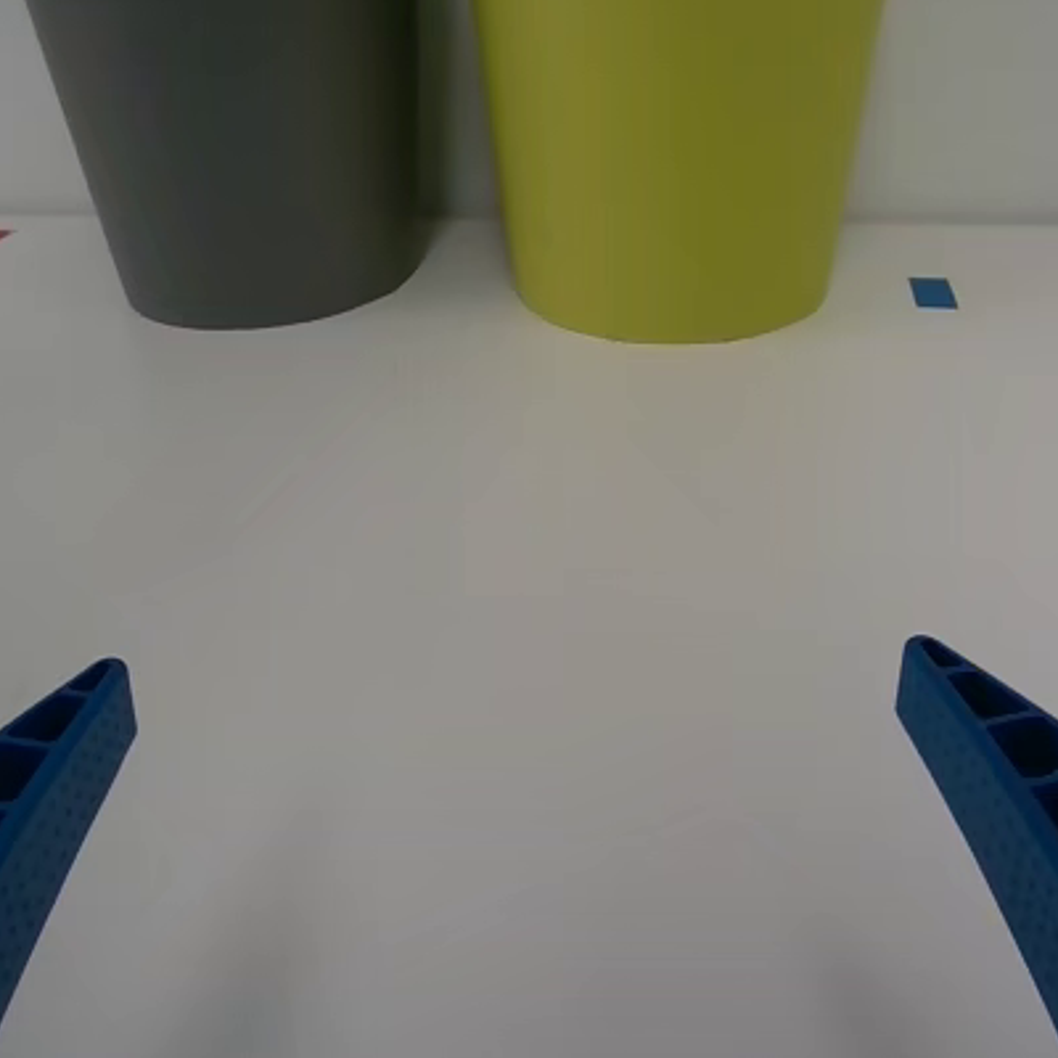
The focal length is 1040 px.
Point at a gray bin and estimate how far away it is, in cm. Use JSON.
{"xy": [228, 38], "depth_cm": 42.8}
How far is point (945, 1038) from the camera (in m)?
0.193
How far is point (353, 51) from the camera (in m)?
0.458
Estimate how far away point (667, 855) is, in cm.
23.2
